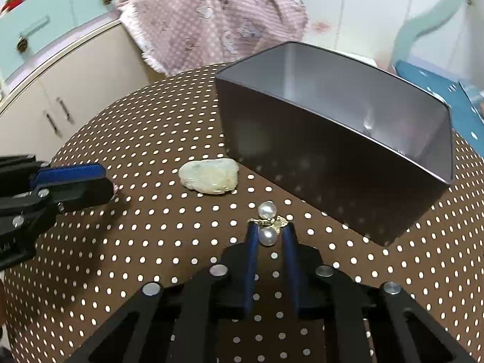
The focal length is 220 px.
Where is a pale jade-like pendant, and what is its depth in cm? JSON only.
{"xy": [209, 176], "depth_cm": 14.8}
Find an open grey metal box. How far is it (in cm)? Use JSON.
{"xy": [323, 156], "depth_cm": 10.9}
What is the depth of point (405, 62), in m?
1.065
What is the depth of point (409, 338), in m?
0.039
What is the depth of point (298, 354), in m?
0.086
